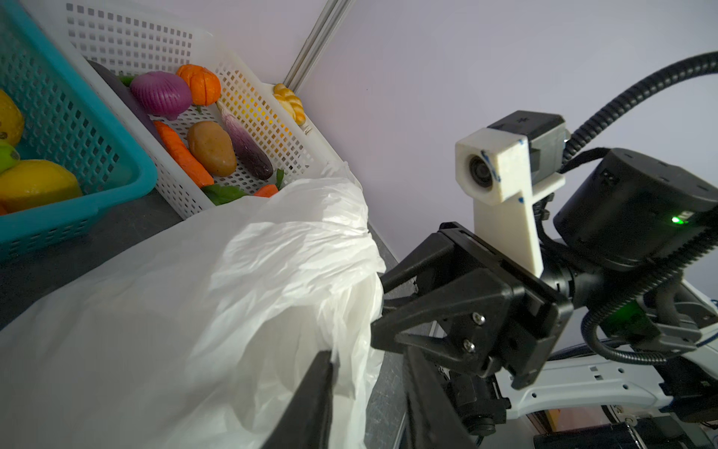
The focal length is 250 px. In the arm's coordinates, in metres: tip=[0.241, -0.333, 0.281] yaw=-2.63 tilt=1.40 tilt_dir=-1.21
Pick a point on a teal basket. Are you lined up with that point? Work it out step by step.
Teal basket: pixel (73, 133)
Where the gripper would land if lowered straight down: (352, 371)
Error right in the picture ≈ -0.222 m
Error up in the picture ≈ 0.214 m
Picture right, in the arm's axes = (cos(yaw), sin(yaw)) = (cos(-2.63), sin(-2.63)) = (-0.872, -0.490)
Picture up, in the arm's axes = (-sin(yaw), cos(yaw)) = (0.490, -0.872)
Move = error right * picture right + error up * picture up = -0.222 * (-0.872, -0.490) + 0.214 * (0.490, -0.872) = (0.298, -0.078) m
Target = tip + move = (0.241, -0.333) + (0.298, -0.078) = (0.539, -0.411) m
Distance to move = sqrt(0.298^2 + (-0.078)^2) = 0.308 m
Lined up (within 0.02 m)? 0.308 >= 0.02, so no
